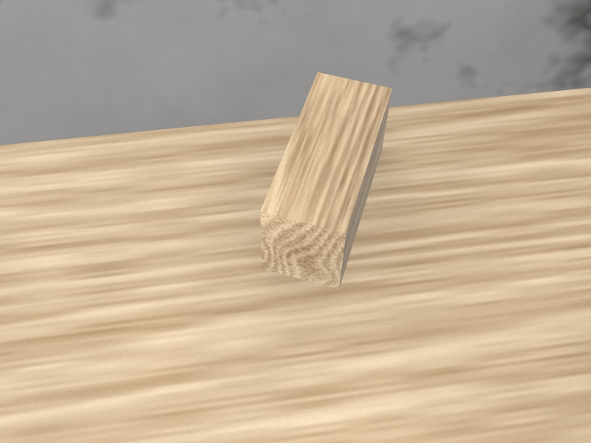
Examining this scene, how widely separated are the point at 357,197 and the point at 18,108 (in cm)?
17.0

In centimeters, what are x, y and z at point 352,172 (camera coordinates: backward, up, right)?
(-20.9, 1.4, 1.6)

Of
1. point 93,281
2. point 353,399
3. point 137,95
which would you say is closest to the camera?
point 353,399

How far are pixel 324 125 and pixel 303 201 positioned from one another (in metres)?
0.03

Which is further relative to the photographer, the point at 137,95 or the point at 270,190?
the point at 137,95

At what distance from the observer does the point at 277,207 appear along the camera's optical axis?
0.20m

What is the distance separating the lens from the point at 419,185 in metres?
0.24

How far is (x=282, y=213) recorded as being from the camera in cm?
20.0

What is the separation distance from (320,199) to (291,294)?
3.2 cm

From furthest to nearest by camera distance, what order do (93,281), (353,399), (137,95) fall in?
(137,95) → (93,281) → (353,399)

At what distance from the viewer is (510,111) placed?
264 millimetres

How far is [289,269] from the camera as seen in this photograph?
0.719 feet

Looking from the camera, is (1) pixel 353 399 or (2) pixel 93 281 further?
(2) pixel 93 281

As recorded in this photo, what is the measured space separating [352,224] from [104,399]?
3.20 inches

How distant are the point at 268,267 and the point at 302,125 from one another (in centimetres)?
4.3

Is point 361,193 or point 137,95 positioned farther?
point 137,95

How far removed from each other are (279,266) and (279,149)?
0.162 feet

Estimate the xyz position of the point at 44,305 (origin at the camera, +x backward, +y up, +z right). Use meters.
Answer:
(-0.215, -0.024, -0.072)

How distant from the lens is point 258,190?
0.24m

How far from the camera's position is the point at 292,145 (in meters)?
0.21

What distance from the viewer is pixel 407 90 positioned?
1.091 feet

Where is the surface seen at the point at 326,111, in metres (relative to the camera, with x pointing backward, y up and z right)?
(-0.222, 0.033, 0.009)

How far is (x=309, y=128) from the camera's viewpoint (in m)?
0.22
